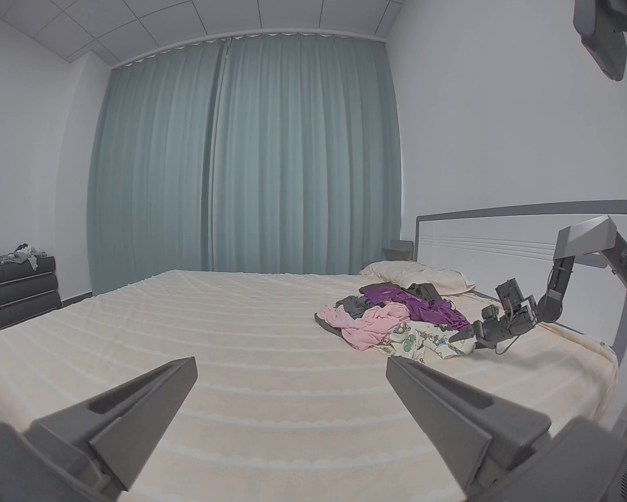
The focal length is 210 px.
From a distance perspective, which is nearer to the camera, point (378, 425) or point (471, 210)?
point (378, 425)

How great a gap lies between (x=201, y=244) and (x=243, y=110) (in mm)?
1286

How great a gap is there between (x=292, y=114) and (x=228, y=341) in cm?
189.8

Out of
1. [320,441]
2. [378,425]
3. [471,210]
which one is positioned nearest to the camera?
[320,441]

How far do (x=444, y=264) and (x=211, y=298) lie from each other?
136.4cm

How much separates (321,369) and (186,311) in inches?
22.36

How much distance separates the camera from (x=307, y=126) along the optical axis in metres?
1.713

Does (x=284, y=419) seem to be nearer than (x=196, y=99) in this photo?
Yes

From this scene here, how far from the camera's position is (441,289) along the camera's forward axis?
38.95 inches

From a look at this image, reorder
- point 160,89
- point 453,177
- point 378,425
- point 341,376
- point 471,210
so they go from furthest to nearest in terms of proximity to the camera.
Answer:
1. point 160,89
2. point 453,177
3. point 471,210
4. point 341,376
5. point 378,425

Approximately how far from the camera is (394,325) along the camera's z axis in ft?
1.801

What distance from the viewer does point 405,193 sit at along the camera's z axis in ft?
5.955

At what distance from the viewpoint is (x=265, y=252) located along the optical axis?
5.749ft

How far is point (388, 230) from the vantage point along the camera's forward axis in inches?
76.41

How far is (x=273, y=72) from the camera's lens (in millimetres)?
1632

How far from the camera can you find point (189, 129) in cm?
157.8

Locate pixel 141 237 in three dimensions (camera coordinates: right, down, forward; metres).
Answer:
(-1.642, -0.141, 1.603)

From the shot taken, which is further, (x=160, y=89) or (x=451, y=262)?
(x=160, y=89)

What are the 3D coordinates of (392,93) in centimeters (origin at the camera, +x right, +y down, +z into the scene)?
(83.7, -159.5, 177.6)

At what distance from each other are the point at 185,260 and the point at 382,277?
5.355 feet

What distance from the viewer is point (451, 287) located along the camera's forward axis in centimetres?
99.1

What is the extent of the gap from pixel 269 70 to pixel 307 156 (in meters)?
1.011

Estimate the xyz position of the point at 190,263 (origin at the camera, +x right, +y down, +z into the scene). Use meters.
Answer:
(-1.099, 0.109, 1.667)
